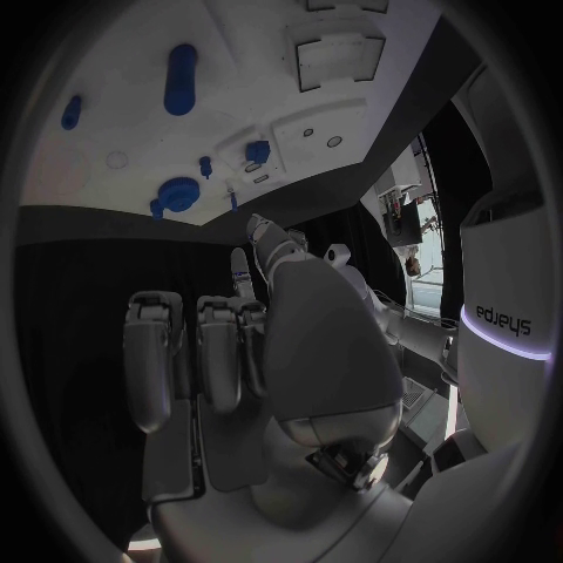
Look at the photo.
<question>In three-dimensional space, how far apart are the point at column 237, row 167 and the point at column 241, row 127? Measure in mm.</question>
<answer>56 millimetres.</answer>
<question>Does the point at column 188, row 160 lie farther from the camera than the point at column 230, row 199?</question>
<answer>No.</answer>
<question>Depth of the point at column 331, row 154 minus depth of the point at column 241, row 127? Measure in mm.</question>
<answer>81 millimetres.</answer>
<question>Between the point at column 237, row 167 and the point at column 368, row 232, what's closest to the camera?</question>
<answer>The point at column 237, row 167.</answer>
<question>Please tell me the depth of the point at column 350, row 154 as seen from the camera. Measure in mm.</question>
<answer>223 millimetres.</answer>
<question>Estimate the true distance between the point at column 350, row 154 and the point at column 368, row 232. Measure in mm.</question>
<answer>1306 millimetres.</answer>
